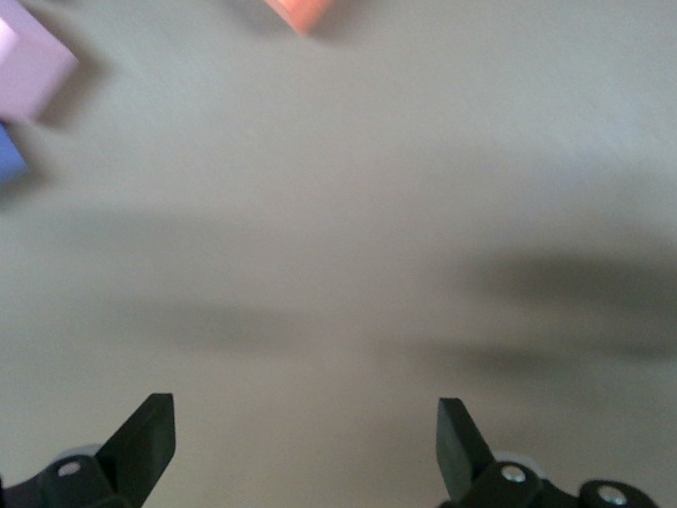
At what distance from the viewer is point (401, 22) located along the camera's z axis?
0.305m

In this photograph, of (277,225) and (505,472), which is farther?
(277,225)

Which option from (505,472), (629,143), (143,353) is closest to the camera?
(505,472)

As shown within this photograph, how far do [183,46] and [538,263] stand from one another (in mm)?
302

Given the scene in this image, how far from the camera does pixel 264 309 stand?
0.351 metres

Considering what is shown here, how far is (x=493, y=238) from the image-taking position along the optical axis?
0.328 m

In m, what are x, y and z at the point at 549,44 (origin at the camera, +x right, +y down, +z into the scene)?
(0.144, -0.142, 0.302)

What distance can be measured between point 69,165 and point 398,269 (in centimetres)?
26.5

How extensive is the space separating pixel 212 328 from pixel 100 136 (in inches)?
6.67

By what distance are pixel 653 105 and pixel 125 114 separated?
1.233ft

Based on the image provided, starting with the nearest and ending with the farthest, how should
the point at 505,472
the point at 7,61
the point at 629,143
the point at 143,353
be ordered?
the point at 505,472 → the point at 7,61 → the point at 629,143 → the point at 143,353

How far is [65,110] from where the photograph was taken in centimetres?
33.2

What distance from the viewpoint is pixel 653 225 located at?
31.9 centimetres

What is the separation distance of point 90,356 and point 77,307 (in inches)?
1.67

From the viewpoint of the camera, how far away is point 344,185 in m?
0.328

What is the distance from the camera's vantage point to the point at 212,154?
33.0 cm

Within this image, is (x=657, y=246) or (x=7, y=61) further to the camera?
(x=657, y=246)

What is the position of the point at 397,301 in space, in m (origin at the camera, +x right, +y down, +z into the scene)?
(0.045, 0.036, 0.342)

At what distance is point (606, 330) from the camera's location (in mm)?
335

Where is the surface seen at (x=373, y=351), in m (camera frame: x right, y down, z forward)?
(0.027, 0.076, 0.351)

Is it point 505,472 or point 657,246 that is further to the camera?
point 657,246

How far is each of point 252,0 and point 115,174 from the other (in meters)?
0.163

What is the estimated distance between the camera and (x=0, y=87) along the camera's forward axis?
0.292 meters
